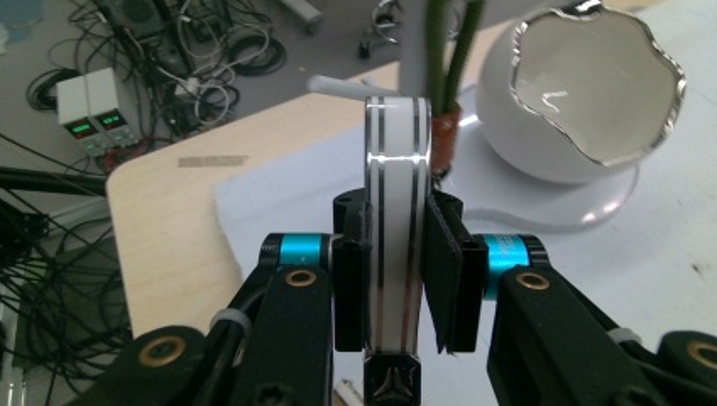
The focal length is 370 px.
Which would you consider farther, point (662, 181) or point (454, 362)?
point (662, 181)

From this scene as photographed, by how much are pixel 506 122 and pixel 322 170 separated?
6.11 inches

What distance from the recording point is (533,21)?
24.4 centimetres

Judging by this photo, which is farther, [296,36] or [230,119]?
[296,36]

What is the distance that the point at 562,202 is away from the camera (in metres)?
0.29

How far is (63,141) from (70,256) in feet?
1.61

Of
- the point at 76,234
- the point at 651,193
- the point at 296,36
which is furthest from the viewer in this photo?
the point at 296,36

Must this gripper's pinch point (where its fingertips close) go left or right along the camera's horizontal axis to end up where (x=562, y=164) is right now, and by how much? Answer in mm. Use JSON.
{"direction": "right", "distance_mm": 129}

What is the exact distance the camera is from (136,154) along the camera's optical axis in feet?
3.79

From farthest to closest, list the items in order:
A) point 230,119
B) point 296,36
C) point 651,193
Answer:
point 296,36, point 230,119, point 651,193

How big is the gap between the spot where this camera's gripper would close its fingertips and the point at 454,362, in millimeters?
168

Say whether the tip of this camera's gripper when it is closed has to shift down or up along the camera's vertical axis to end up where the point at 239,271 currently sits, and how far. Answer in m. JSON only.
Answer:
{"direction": "down", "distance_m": 0.048}

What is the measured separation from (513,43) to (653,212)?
18.4 cm

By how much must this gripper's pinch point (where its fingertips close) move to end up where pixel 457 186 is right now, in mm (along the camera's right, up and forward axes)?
(70, 20, 183)

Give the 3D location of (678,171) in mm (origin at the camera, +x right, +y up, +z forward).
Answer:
(278, 27, 316)

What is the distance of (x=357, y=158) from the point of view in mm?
331

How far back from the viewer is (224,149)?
0.37 m

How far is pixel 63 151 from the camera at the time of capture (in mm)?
1209

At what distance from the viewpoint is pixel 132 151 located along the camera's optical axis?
3.815ft

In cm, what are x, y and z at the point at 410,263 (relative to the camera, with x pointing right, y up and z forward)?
(1.3, -1.5, 9.4)

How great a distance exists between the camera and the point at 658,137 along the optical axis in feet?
0.81

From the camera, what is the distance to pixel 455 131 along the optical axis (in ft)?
0.59

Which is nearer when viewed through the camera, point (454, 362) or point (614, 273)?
point (454, 362)

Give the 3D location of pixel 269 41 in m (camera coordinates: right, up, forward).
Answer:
(-0.347, 0.628, 1.423)

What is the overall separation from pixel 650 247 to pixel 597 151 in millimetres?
83

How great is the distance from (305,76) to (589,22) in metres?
1.21

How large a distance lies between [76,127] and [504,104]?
1245 millimetres
